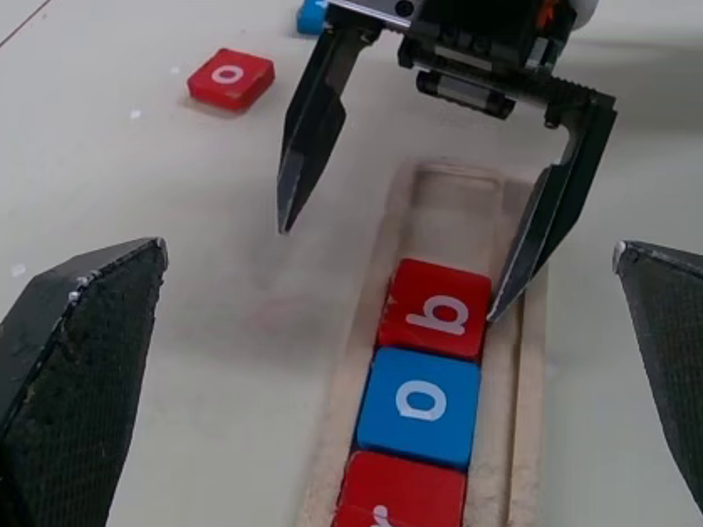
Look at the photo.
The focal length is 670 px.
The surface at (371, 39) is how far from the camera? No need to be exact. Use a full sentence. In camera coordinates, the surface at (371, 39) has a depth of 0.22 m.
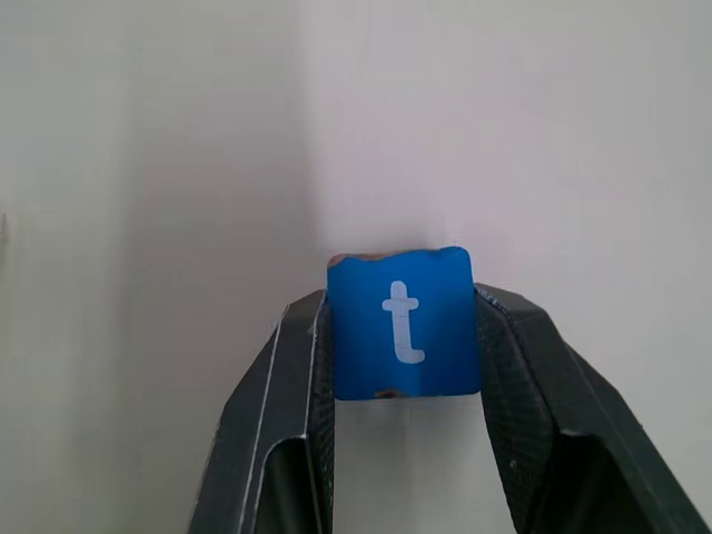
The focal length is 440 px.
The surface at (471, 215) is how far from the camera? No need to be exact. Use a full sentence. In camera coordinates, the surface at (471, 215) has a depth of 0.11 m.
